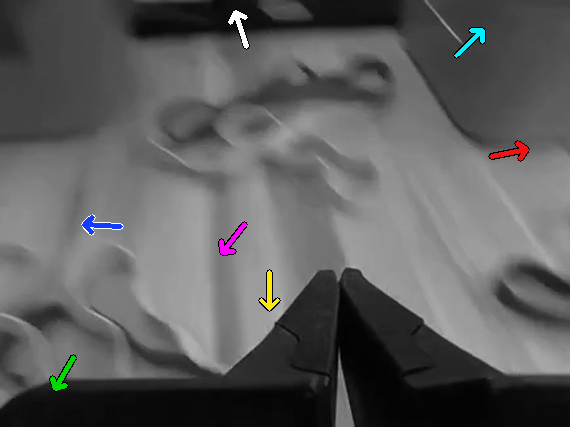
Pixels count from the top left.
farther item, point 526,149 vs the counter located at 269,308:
Point 526,149.
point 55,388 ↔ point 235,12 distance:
52.0 cm.
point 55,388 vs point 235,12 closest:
Point 55,388.
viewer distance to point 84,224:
30.0 cm.
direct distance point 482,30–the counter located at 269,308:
24.9 cm.
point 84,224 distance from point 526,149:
36.1 cm.
